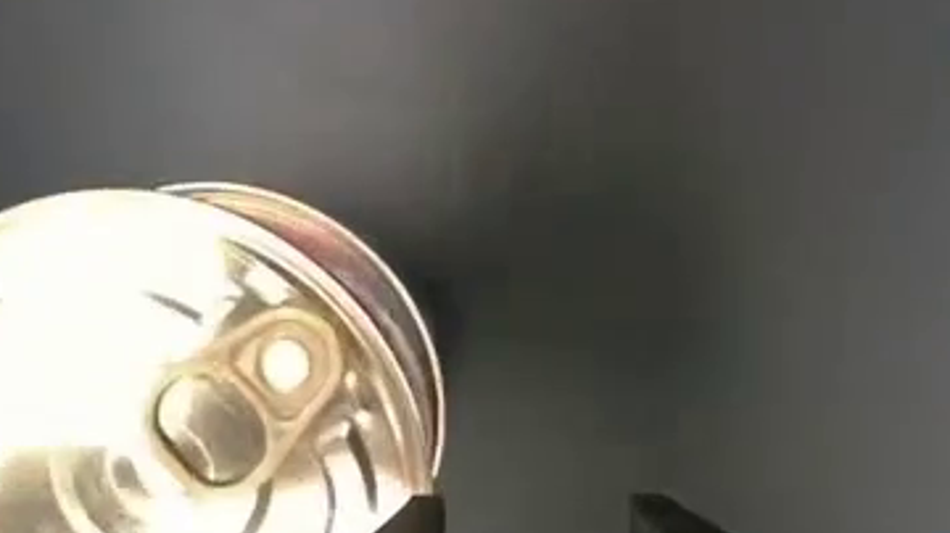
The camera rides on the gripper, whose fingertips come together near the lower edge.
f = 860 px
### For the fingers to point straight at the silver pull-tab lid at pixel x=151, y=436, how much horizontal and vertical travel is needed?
5.0 cm to the left, then 0.6 cm up

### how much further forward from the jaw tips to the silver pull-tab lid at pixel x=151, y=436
1.5 cm

